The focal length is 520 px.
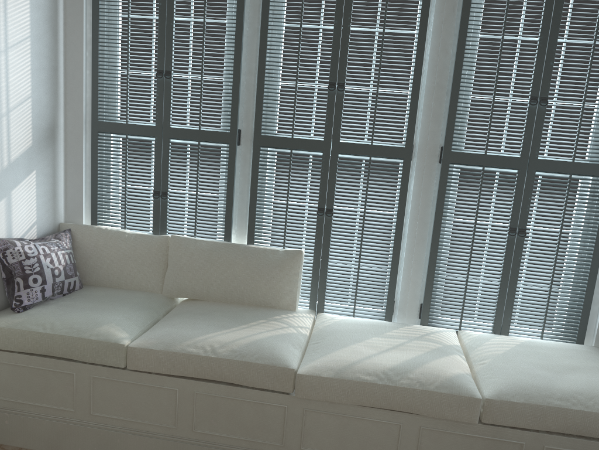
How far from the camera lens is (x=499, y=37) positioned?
2.60 meters

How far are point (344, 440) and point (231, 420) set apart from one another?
515 millimetres

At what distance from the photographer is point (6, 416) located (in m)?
2.51

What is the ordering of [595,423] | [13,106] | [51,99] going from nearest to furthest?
[595,423] → [13,106] → [51,99]

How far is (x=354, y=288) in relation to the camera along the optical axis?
2.92m

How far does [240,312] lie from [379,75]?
1.44m

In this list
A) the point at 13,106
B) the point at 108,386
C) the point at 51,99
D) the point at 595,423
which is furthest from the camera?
the point at 51,99

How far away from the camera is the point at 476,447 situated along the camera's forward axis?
219 centimetres

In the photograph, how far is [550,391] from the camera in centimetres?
219

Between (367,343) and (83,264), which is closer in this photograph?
(367,343)

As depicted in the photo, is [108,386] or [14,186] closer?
[108,386]

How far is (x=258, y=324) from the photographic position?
260 cm

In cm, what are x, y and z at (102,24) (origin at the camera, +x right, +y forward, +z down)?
(-112, 293, -113)

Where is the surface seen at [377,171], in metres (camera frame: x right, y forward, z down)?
(0.42, 2.80, -0.29)

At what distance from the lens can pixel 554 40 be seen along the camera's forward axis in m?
2.55

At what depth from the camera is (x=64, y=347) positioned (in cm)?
239

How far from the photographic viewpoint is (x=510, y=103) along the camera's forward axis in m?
2.70

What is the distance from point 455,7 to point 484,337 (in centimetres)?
171

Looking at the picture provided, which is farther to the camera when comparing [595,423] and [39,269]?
[39,269]

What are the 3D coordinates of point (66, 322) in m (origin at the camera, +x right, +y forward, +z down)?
(-1.11, 2.47, 0.46)

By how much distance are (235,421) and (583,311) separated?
1892mm

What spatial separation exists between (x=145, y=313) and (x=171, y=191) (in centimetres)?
72

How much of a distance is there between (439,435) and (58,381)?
1.75m
